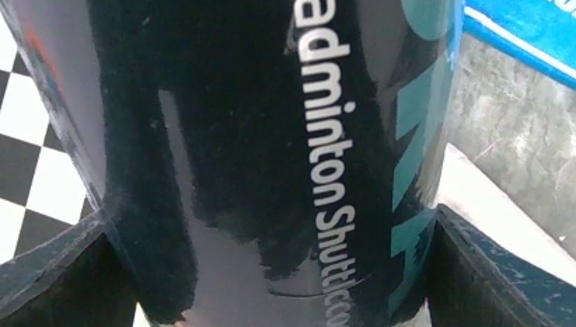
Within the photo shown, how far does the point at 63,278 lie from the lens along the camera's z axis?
0.10 meters

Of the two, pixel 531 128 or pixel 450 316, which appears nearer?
pixel 450 316

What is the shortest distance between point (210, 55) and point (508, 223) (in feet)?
0.71

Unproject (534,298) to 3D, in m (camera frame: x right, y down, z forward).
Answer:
(0.036, 0.020, 0.088)

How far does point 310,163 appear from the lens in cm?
8.4

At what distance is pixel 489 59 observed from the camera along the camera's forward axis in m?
0.28

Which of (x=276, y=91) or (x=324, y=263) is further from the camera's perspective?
(x=324, y=263)

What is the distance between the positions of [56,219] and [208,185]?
28.0 cm

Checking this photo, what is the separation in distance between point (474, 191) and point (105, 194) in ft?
0.65

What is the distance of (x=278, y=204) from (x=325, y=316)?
0.102 feet

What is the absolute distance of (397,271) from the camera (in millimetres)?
111

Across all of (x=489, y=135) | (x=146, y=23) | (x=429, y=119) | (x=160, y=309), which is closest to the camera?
(x=146, y=23)

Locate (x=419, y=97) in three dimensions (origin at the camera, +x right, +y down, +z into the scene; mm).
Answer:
(19, -9, 86)

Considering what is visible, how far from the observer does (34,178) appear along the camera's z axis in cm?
34.5

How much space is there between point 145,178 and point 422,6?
45 millimetres

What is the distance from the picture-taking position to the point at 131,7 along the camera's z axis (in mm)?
68

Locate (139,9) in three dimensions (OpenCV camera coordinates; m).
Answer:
(-0.017, -0.017, 0.068)

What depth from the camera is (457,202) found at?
0.26 metres

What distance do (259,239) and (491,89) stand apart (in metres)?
0.22

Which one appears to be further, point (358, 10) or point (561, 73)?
point (561, 73)

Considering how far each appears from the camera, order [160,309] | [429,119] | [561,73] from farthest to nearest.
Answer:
[561,73]
[160,309]
[429,119]

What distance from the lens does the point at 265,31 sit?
0.07m

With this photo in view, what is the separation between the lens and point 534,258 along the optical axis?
25.2cm
